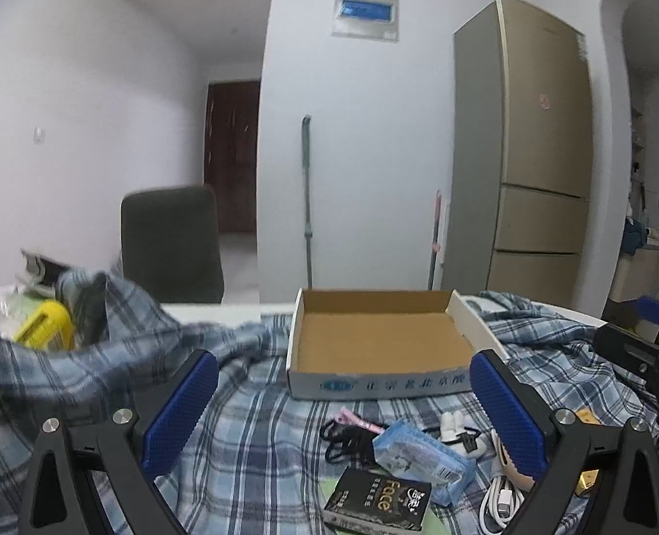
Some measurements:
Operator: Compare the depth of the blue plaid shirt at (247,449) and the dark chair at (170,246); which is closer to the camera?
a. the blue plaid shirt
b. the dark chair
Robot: a
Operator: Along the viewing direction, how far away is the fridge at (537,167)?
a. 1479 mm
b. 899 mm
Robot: b
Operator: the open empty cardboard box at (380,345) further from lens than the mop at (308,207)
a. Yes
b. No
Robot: b
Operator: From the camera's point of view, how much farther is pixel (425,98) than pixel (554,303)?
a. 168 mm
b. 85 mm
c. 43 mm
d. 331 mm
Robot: a
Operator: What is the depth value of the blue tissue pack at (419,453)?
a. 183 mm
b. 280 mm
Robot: a
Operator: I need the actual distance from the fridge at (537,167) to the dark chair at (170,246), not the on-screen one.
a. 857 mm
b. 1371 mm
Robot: b
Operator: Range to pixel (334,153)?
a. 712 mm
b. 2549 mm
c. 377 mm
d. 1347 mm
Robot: d
